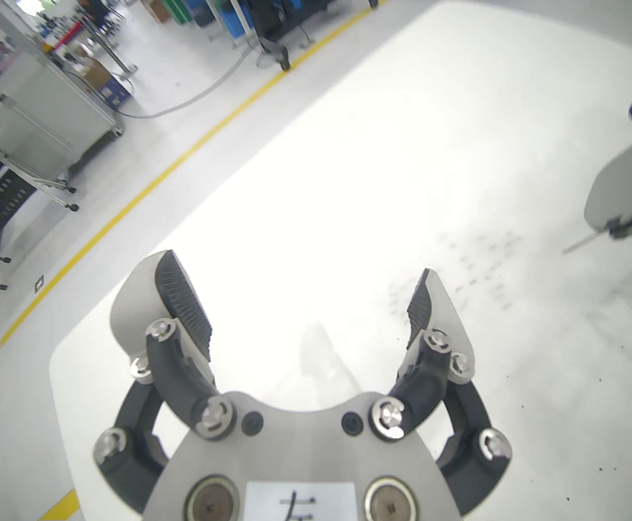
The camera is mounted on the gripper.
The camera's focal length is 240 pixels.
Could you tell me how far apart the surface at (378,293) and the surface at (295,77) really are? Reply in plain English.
Looks like 2009 millimeters.
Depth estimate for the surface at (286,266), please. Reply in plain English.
Looks like 290 millimeters.
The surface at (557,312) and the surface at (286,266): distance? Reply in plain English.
That's roughly 267 millimeters.
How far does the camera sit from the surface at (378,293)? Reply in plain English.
Roughly 244 millimeters.
